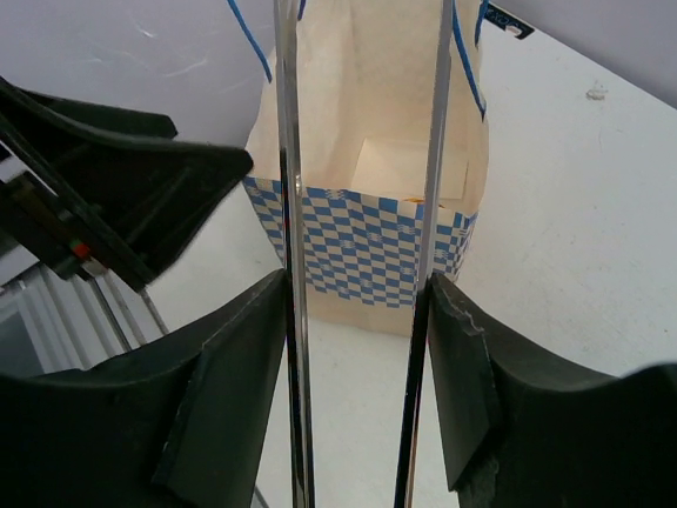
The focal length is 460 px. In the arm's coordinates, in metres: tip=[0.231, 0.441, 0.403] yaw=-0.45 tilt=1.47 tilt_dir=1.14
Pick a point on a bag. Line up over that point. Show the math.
Bag: at (369, 25)
Spot straight below the gripper: (422, 450)
Error right in the image: about -0.020 m
Error up in the image: about 0.340 m
Image right, in the arm's axes = (cos(yaw), sin(yaw)) = (cos(-0.45), sin(-0.45)) = (0.900, -0.435)
Image up, in the arm's axes = (-sin(yaw), cos(yaw)) = (0.435, 0.900)
Move = error right * image right + error up * image up = -0.020 * (0.900, -0.435) + 0.340 * (0.435, 0.900) = (0.130, 0.315) m
Target = tip + move = (0.231, 0.441) + (0.130, 0.315) = (0.361, 0.756) m
Distance to move = sqrt(0.130^2 + 0.315^2) = 0.341 m
Already lined up (within 0.02 m)? 0.341 >= 0.02, so no
